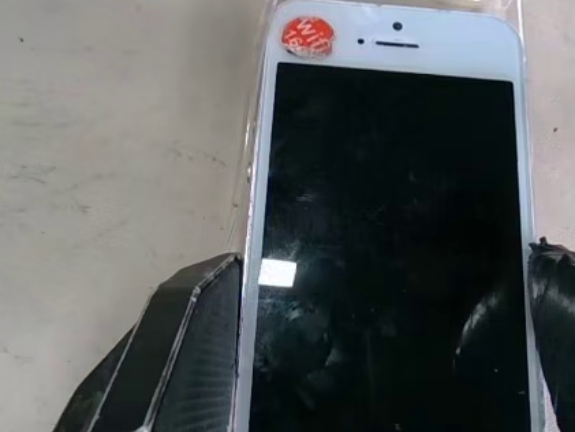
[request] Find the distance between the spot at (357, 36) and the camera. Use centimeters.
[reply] 11.1 cm.
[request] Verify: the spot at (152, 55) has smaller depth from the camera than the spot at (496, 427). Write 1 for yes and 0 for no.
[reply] 0
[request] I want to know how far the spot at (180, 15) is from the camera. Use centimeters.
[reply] 11.6 cm.
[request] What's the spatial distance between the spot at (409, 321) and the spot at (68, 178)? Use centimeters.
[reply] 7.1 cm.
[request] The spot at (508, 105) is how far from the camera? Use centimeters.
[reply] 10.9 cm.
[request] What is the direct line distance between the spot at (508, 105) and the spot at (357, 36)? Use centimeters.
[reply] 3.5 cm.
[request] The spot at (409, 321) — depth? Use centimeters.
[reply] 9.5 cm.
